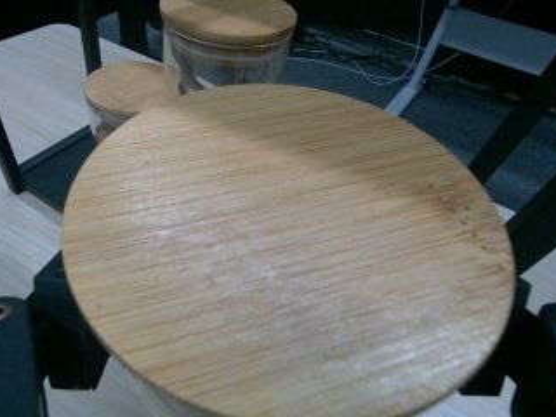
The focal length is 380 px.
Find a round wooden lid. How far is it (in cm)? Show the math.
Pixel: (287, 242)
Endpoints: (63, 251), (511, 251)
Size in the image = 511 − 63 = 448 px
Physical size ≈ 7.9 cm
Distance = focal length × physical size ÷ size in the image = 380 × 7.9 ÷ 448 = 6.7 cm
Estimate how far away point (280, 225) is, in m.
0.07
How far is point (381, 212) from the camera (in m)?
0.07
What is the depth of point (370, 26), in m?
2.00
